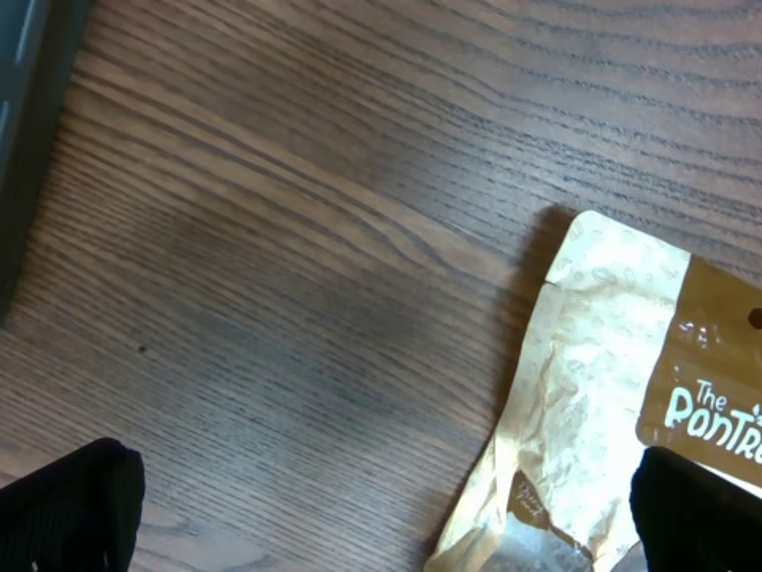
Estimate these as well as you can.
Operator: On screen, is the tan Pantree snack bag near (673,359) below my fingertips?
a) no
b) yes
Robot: a)
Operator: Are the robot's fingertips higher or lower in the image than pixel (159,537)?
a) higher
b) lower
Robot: a)
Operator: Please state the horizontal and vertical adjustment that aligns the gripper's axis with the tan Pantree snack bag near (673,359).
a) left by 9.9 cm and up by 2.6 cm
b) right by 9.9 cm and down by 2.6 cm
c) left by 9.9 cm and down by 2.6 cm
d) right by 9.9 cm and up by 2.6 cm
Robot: b)
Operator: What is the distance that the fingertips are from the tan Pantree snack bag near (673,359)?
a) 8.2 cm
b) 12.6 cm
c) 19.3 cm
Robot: b)
